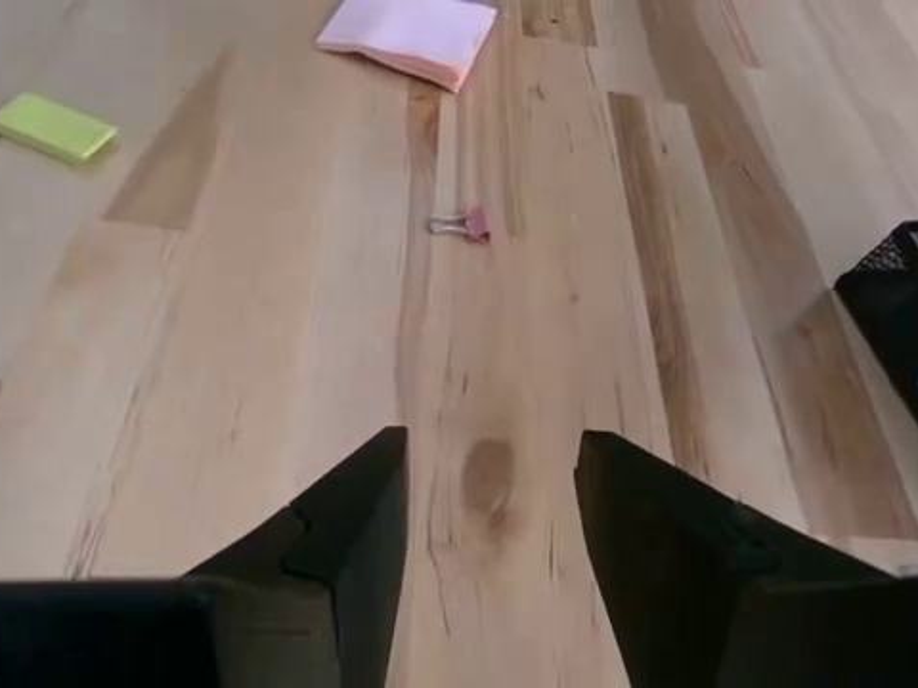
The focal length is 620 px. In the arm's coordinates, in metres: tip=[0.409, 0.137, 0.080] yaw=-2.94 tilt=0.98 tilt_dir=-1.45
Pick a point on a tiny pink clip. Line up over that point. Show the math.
Tiny pink clip: at (465, 226)
Where the gripper would land: (442, 579)
Offset right in the image ≈ 0.008 m
Offset up in the image ≈ 0.140 m
Image right, in the arm's axes = (cos(yaw), sin(yaw)) = (cos(-2.94), sin(-2.94)) = (-0.980, -0.200)
Image up, in the arm's axes = (-sin(yaw), cos(yaw)) = (0.200, -0.980)
Move = offset right · image right + offset up · image up = 0.008 · (-0.980, -0.200) + 0.140 · (0.200, -0.980) = (0.020, -0.139) m
New position = tip + move = (0.409, 0.137) + (0.020, -0.139) = (0.429, -0.002) m
Length of the move = √(0.020² + (-0.139)²) = 0.140 m
Lined up to begin with (within 0.02 m)? 0.140 ≥ 0.02, so no
